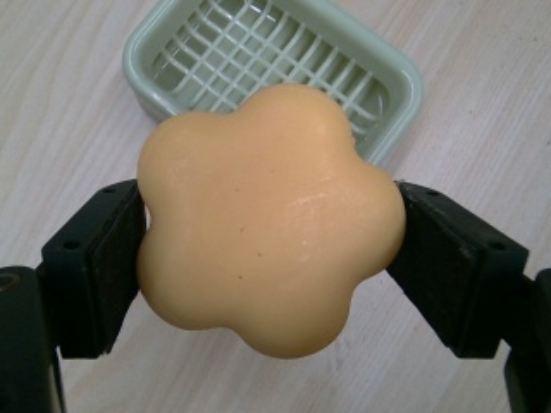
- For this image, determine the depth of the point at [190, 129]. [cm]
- Approximately 8.4 centimetres.
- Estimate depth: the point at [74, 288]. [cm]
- Around 6.6 centimetres.
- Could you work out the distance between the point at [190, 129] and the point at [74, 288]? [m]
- Just about 0.041 metres.
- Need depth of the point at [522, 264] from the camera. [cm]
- Around 7.4 centimetres.
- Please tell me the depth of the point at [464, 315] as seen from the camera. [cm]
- The point at [464, 315] sits about 7.8 centimetres away.
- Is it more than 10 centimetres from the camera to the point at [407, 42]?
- Yes
